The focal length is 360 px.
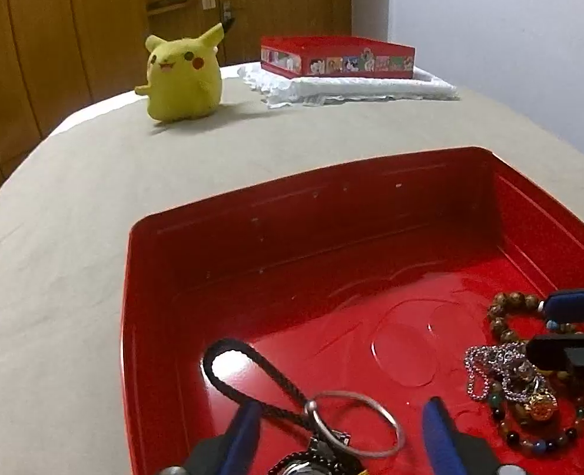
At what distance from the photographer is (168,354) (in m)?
0.180

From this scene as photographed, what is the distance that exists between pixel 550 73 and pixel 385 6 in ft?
4.250

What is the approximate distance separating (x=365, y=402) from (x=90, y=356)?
177 mm

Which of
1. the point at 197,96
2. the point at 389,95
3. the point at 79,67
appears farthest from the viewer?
the point at 79,67

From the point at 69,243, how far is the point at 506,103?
4.738 ft

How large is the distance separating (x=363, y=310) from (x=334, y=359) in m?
0.039

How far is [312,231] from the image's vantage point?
240 mm

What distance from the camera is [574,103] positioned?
84.1cm

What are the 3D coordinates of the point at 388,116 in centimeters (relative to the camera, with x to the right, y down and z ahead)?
(13.4, -18.2, 49.8)

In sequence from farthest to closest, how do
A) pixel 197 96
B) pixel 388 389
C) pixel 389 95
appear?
pixel 389 95 > pixel 197 96 > pixel 388 389

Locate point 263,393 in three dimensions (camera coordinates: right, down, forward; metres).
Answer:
(-0.017, 0.081, 0.177)

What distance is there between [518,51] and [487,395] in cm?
135.9

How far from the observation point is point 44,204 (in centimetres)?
40.8

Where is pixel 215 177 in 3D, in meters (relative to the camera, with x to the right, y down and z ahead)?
(-0.081, -0.065, 0.374)

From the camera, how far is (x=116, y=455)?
15.1 cm

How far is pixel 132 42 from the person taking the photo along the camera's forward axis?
62.13 inches

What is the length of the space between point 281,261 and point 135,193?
222 millimetres

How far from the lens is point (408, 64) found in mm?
635

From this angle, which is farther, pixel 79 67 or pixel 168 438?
pixel 79 67

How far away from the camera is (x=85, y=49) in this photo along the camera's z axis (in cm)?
150.5

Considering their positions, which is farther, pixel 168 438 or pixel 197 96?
pixel 197 96

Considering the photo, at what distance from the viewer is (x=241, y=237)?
0.744 feet

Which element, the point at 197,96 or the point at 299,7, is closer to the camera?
the point at 197,96
